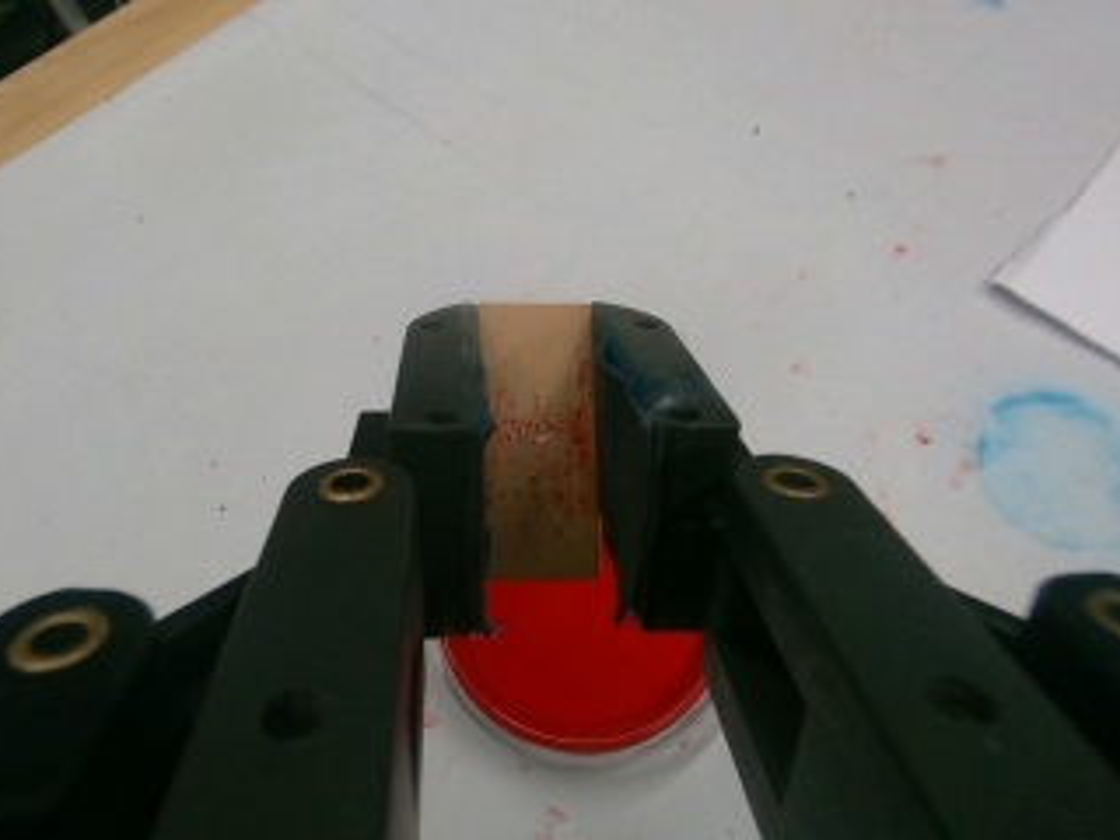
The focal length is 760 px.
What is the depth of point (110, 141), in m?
0.335
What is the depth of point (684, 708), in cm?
18.0
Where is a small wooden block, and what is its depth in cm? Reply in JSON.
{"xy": [537, 337], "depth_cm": 10.8}
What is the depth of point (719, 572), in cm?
8.5
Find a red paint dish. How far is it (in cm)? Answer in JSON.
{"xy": [582, 684], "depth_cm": 18.7}
